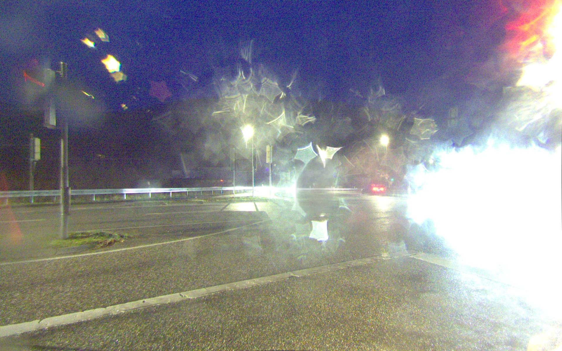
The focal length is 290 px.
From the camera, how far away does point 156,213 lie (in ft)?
34.3

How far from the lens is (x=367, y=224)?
882 cm

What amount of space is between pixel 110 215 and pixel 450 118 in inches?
858

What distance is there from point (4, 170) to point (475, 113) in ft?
103

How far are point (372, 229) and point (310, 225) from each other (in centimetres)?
180

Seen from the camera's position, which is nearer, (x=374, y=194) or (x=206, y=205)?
(x=206, y=205)

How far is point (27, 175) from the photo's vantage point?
63.4 ft

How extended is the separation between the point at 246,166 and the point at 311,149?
7.66 metres

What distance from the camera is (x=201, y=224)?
8.60 meters

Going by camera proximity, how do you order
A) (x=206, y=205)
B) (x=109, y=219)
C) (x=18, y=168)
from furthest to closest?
(x=18, y=168), (x=206, y=205), (x=109, y=219)

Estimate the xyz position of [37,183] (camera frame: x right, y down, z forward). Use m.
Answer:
(-14.96, 0.34, 17.55)

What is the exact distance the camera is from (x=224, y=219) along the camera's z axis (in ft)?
30.4

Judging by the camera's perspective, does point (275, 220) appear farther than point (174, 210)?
No

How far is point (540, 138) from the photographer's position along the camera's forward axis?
52.7 feet

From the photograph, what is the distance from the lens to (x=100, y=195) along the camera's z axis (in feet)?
62.5

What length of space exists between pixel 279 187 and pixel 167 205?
45176mm

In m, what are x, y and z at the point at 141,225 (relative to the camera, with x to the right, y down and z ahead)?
(-3.91, 1.29, 7.97)

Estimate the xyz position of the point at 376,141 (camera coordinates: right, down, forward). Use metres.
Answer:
(11.17, -4.14, 34.51)

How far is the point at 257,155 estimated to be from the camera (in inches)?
777

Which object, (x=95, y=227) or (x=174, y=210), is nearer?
(x=95, y=227)

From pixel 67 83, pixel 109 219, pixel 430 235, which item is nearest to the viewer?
pixel 67 83

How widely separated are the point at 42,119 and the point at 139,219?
417 cm

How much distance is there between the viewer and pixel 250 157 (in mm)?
19739
